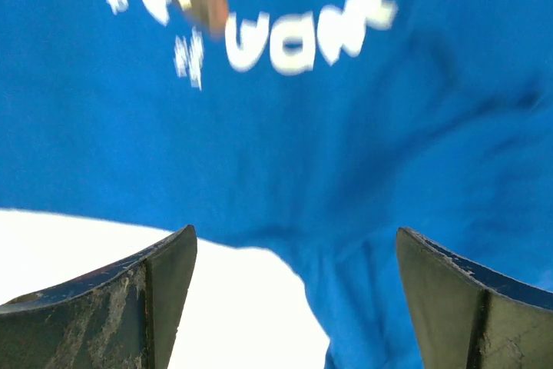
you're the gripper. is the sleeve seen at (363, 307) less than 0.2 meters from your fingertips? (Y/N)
Y

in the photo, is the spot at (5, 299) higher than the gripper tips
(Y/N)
N

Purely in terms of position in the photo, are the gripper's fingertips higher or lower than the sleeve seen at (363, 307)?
higher

